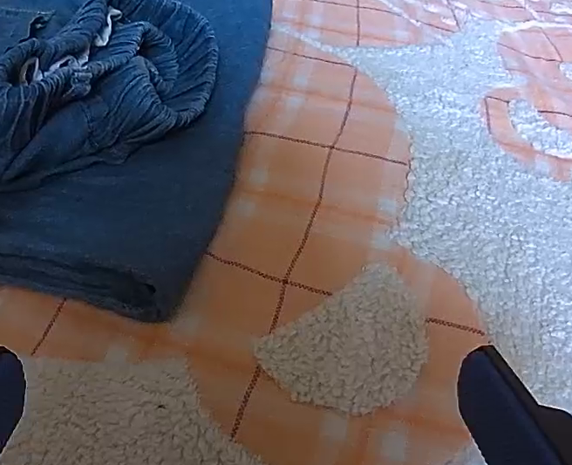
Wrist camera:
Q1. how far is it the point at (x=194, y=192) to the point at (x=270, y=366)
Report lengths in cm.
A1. 7.8 centimetres

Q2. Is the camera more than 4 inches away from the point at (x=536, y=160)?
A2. yep

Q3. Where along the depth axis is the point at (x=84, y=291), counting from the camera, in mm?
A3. 178 millimetres

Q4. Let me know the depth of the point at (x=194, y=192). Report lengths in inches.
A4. 8.2 inches

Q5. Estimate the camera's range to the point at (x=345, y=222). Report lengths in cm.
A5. 21.2 centimetres

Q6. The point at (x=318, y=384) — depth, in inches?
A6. 6.4 inches

